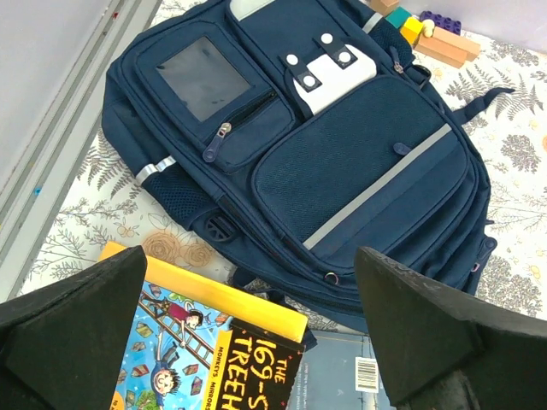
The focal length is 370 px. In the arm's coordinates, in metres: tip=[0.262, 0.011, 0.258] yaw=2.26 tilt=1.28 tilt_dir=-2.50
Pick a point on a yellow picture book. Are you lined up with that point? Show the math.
Yellow picture book: at (210, 341)
Where the gripper would land, going straight down: (219, 314)
Gap right in the image: about -0.007 m
Gap up in the image: about -0.023 m
Image right, in the arm's axes = (cos(yaw), sin(yaw)) = (cos(2.26), sin(2.26)) = (-0.636, 0.772)
Image up, in the arm's axes = (-sin(yaw), cos(yaw)) = (-0.772, -0.636)
Move = gap right * image right + gap up * image up = -0.007 * (-0.636, 0.772) + (-0.023) * (-0.772, -0.636) = (0.022, 0.009) m
Target = tip + move = (0.262, 0.011) + (0.022, 0.009) = (0.284, 0.020) m
Length of the move = sqrt(0.022^2 + 0.009^2) = 0.024 m
Lined up (within 0.02 m)? 0.024 >= 0.02, so no
